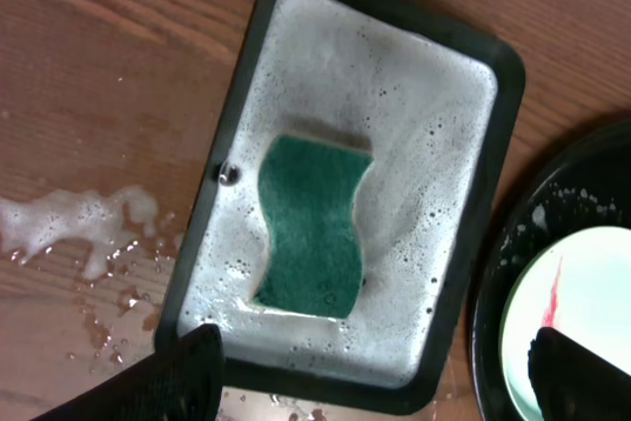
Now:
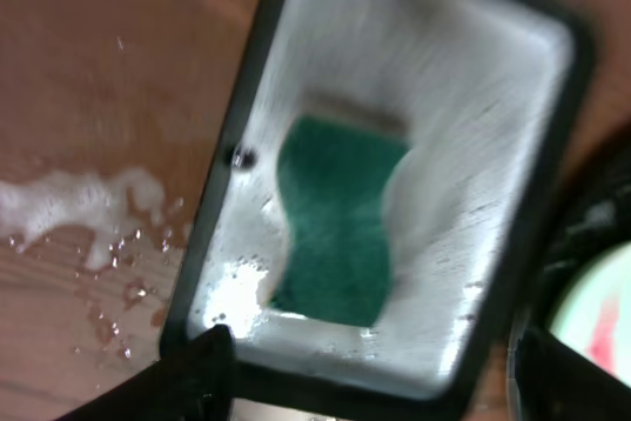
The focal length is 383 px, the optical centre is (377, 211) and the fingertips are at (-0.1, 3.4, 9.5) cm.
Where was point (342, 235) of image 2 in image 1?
[316, 236]
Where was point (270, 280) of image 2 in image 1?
[253, 282]
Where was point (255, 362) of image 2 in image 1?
[240, 358]
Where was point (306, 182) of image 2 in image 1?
[283, 192]
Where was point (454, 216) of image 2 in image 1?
[413, 220]
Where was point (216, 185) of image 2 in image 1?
[205, 198]
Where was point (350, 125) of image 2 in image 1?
[322, 141]
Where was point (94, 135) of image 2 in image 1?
[94, 158]
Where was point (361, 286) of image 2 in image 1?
[334, 281]
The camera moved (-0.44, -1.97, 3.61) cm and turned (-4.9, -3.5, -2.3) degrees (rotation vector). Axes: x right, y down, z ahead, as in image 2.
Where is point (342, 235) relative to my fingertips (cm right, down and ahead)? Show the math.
In image 1: (316, 236)
Lens distortion: small
Without the rotation = (316, 236) rotated by (4.9, 3.5, 2.3) degrees = (340, 201)
Parallax in y = 201 − 235 = -34 px
Pixels from centre = 201 − 211 = -10 px
Depth = (focal length × move down − pixels from centre × move ahead) / parallax = (383 × (-1.97) − (-10) × 3.61) / (-34) = (-754.51 − (-36.1)) / (-34) = -718.41 / (-34) = 21.1 cm
Right of the camera = (x − centre x) × depth / focal length = (342 − 377) × 21.1 / 383 = -1.9 cm
Down from the camera = (y − centre y) × depth / focal length = (235 − 211) × 21.1 / 383 = 1.3 cm
Offset = (right, down, depth) − fingertips = (-1.9, 1.3, 21.1) − (-0.1, 3.4, 9.5) = (-1.8, -2.1, 11.6) cm
Between the fingers? no
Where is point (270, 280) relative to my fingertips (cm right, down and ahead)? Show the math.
In image 1: (253, 282)
Lens distortion: small
Without the rotation = (253, 282) rotated by (4.9, 3.5, 2.3) degrees = (278, 243)
Parallax in y = 243 − 280 = -37 px
Pixels from centre = 243 − 211 = 32 px
Depth = (focal length × move down − pixels from centre × move ahead) / parallax = (383 × (-1.97) − 32 × 3.61) / (-37) = (-754.51 − 115.52) / (-37) = -870.03 / (-37) = 23.5 cm
Right of the camera = (x − centre x) × depth / focal length = (270 − 377) × 23.5 / 383 = -6.6 cm
Down from the camera = (y − centre y) × depth / focal length = (280 − 211) × 23.5 / 383 = 4.2 cm
Offset = (right, down, depth) − fingertips = (-6.6, 4.2, 23.5) − (-0.1, 3.4, 9.5) = (-6.5, 0.8, 14.0) cm
Between the fingers? no
